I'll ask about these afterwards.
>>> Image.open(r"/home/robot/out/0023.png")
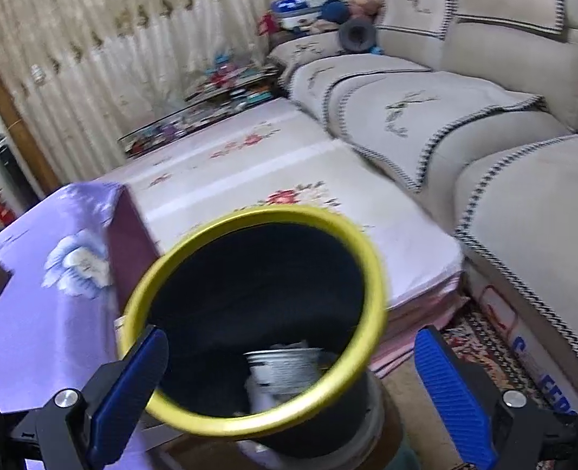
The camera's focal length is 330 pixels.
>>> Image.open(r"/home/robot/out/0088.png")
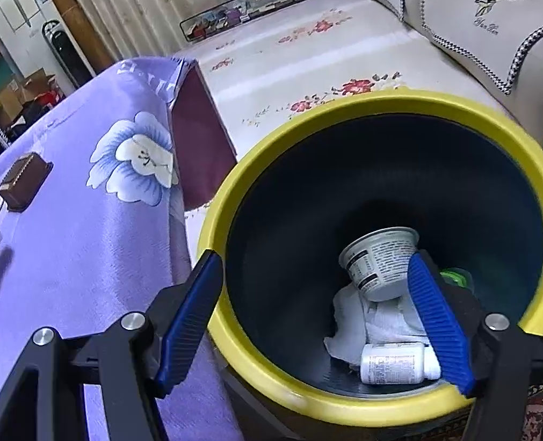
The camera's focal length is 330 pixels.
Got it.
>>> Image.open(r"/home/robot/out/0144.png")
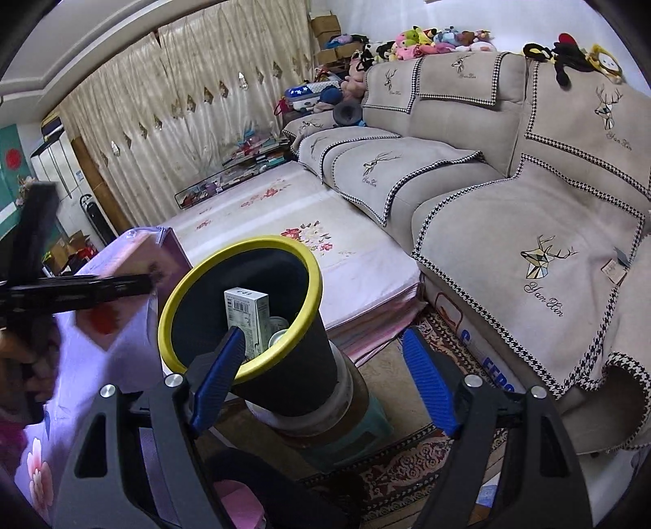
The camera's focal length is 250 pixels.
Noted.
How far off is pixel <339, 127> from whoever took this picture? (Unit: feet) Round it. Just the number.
6
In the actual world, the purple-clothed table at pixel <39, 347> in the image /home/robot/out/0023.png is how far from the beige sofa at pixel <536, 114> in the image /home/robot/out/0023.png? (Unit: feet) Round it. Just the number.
4
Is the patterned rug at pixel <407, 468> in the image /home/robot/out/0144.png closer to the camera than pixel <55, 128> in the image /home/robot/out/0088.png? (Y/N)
N
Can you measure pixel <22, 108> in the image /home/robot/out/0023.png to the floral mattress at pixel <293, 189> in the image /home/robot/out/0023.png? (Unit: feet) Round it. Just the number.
8
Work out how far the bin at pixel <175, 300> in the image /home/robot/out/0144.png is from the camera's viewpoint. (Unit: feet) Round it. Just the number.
1
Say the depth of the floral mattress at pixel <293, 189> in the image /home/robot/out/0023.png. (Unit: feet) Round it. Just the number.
4
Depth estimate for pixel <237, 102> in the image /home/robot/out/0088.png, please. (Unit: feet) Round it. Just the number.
4
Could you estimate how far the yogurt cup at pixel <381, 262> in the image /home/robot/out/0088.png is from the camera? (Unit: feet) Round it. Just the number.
1
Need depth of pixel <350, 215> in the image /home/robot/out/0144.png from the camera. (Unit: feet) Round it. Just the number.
4
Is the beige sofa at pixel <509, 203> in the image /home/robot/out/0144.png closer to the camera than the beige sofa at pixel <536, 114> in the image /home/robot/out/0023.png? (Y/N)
Y
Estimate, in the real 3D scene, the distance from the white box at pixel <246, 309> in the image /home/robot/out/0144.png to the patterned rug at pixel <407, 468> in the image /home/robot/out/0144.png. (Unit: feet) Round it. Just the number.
2
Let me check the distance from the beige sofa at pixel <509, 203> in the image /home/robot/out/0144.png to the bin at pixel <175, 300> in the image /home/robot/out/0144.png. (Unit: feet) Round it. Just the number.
3
